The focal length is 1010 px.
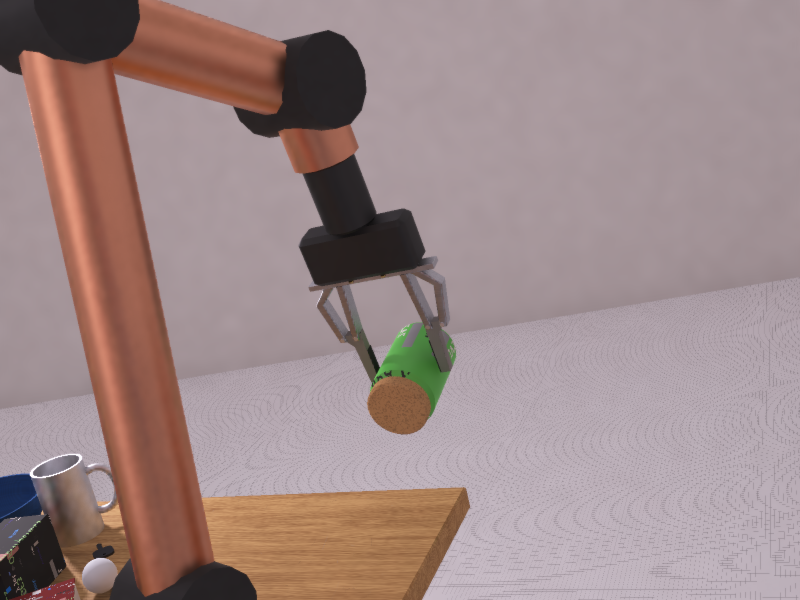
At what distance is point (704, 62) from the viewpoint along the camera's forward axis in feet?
13.699

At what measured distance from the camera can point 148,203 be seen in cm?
470.2

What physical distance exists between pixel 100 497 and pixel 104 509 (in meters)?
2.565

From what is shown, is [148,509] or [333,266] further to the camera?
[333,266]

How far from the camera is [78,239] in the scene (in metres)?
0.731

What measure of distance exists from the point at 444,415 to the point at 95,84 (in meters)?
3.138

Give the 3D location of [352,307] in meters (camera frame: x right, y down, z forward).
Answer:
(-0.047, 0.007, 0.994)

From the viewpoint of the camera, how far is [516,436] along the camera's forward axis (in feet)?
11.349

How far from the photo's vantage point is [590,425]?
3.413 meters

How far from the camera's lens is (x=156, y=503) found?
77.0cm

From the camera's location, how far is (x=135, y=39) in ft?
2.435

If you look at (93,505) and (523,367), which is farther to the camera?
(523,367)

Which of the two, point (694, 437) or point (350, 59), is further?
point (694, 437)

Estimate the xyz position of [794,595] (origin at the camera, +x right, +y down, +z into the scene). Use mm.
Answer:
(902, 675, 2307)

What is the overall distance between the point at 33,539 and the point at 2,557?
0.058 m

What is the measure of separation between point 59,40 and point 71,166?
3.48 inches

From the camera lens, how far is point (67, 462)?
4.408ft
